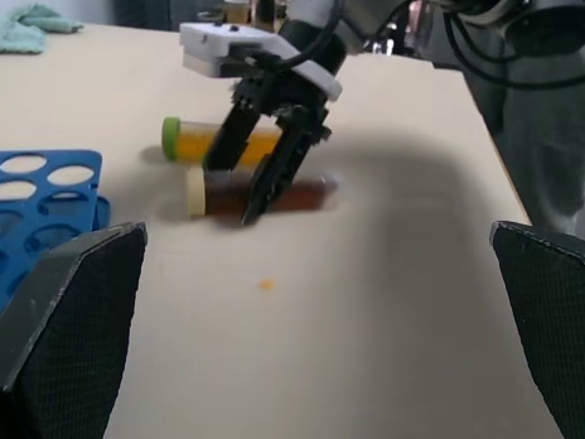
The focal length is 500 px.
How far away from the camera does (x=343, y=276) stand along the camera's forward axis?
301mm

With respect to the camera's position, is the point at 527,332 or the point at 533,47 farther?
the point at 533,47

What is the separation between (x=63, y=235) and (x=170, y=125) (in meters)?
0.164

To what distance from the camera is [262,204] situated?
13.44 inches

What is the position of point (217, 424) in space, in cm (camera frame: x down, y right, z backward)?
(8.7, -3.2, -21.3)

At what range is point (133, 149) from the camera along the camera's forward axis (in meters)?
0.410

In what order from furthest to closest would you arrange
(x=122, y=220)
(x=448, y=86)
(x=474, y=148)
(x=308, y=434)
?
(x=448, y=86) → (x=474, y=148) → (x=122, y=220) → (x=308, y=434)

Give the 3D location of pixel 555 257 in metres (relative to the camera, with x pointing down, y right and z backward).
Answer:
(0.006, 0.042, -0.082)

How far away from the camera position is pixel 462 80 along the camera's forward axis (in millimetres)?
645

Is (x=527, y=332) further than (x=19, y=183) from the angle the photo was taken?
No

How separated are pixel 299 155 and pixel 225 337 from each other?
0.460ft

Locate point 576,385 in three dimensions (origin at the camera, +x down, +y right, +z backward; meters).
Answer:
(0.024, 0.041, -0.074)

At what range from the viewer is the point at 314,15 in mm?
328

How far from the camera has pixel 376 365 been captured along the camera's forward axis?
0.247 meters

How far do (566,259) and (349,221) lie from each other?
0.272 meters

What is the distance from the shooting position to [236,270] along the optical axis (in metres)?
0.298

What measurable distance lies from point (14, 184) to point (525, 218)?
1.157ft

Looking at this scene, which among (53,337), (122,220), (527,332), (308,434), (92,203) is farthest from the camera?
(122,220)

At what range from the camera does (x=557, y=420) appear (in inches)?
3.12

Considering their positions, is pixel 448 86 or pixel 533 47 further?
pixel 448 86

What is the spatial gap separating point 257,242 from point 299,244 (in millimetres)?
27

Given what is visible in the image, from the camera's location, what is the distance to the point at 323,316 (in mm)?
272
